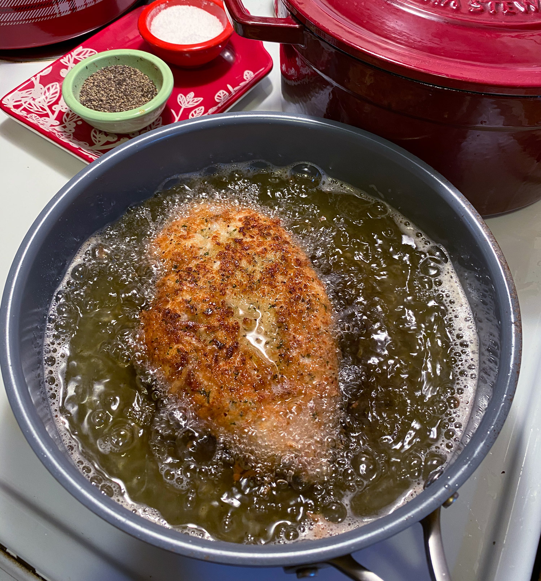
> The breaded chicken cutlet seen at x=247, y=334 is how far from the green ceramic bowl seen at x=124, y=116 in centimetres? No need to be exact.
about 17 centimeters
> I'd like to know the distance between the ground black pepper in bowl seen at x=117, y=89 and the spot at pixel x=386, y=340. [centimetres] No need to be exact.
about 24 centimeters
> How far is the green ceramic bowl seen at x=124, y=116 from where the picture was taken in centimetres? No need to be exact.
about 42 centimeters
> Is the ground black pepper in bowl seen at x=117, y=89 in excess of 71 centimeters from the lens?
no
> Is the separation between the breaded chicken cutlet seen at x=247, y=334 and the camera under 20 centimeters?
no
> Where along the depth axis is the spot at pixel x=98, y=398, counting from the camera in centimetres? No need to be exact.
about 35 centimeters
